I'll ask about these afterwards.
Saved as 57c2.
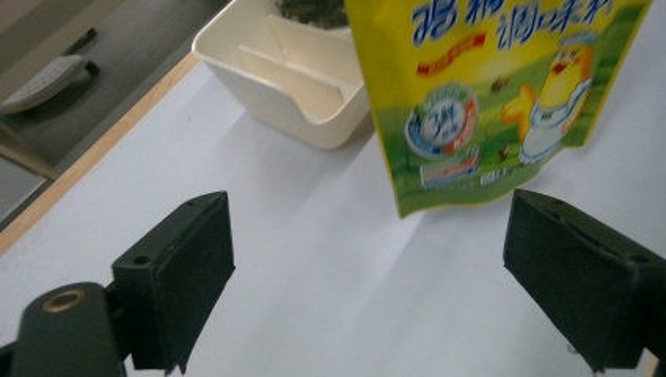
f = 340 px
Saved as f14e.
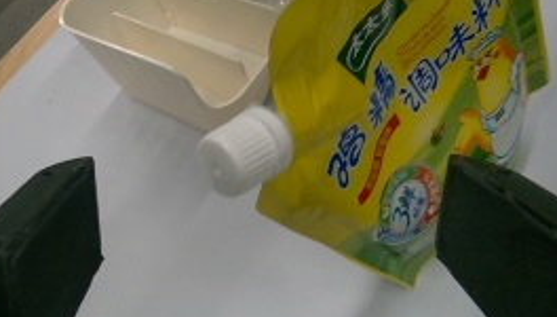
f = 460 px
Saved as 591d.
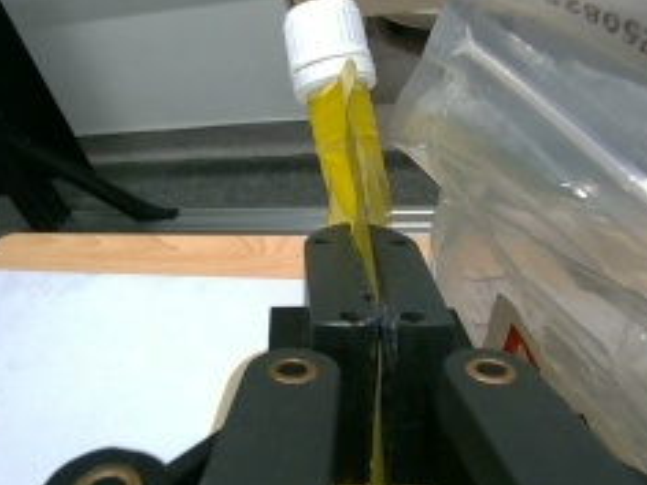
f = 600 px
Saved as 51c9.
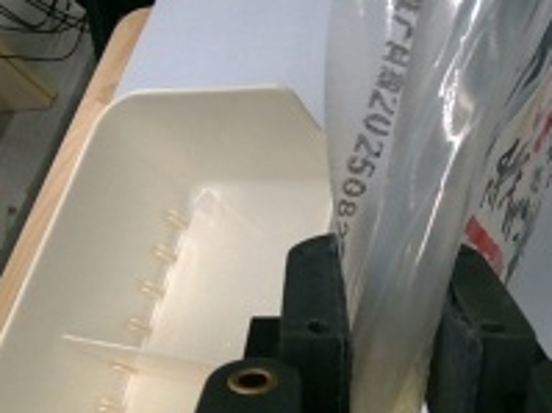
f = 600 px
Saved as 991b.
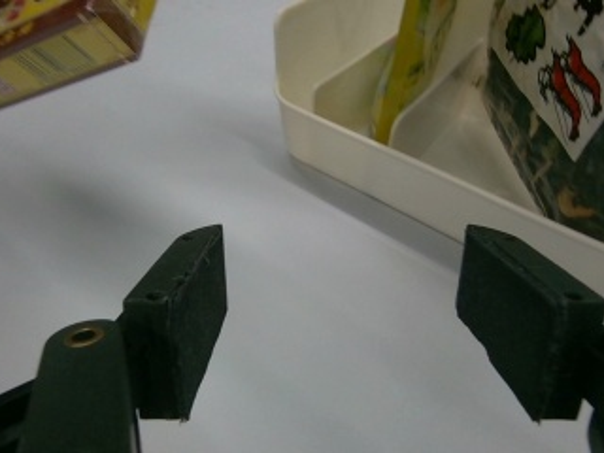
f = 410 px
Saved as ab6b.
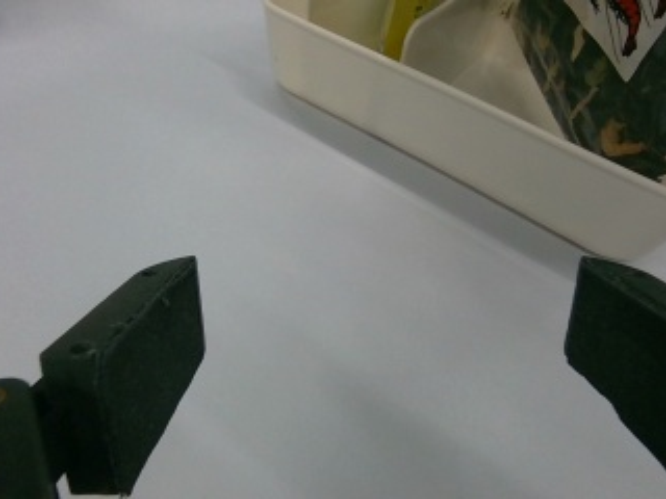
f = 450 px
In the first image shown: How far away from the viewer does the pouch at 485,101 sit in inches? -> The distance from the camera to the pouch at 485,101 is 7.3 inches.
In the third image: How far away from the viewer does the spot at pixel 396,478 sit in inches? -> Seen from the camera, the spot at pixel 396,478 lies at a depth of 3.3 inches.
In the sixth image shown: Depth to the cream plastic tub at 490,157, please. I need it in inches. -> The z-distance from the camera to the cream plastic tub at 490,157 is 7.6 inches.
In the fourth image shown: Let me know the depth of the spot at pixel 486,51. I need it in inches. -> The picture puts the spot at pixel 486,51 at a depth of 3.1 inches.
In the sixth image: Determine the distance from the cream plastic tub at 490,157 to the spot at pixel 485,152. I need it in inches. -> The 3D distance between the cream plastic tub at 490,157 and the spot at pixel 485,152 comes to 0.1 inches.
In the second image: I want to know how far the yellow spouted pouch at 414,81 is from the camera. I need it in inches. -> From where the picture was taken, the yellow spouted pouch at 414,81 is about 7.4 inches away.
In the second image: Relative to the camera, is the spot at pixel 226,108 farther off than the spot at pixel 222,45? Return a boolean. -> False
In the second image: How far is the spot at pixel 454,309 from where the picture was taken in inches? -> The depth of the spot at pixel 454,309 is 10.6 inches.
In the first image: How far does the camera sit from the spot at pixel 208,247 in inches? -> Along the camera's viewing axis, the spot at pixel 208,247 is 3.2 inches out.
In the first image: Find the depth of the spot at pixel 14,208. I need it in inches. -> The range from the camera to the spot at pixel 14,208 is 46.6 inches.
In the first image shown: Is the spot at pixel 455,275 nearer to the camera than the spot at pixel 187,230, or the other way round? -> Of the spot at pixel 455,275 and the spot at pixel 187,230, the one nearer the lens is the spot at pixel 187,230.
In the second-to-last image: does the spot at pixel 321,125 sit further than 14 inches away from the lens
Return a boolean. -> False
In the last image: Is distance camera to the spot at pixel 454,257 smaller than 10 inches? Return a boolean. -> True
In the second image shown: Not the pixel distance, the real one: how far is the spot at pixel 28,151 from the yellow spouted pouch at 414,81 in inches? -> The distance separating the spot at pixel 28,151 and the yellow spouted pouch at 414,81 is roughly 12.7 inches.
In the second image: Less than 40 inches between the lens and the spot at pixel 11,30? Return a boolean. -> False
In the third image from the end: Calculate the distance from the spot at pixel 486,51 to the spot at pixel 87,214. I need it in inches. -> In the real scene, the spot at pixel 486,51 and the spot at pixel 87,214 are separated by 11.8 inches, point to point.
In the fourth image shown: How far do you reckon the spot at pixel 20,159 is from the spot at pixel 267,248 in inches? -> A string stretched from the spot at pixel 20,159 to the spot at pixel 267,248 would measure 56.7 inches.
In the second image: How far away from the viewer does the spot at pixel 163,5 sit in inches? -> By my estimate, the spot at pixel 163,5 is 15.1 inches from the camera.
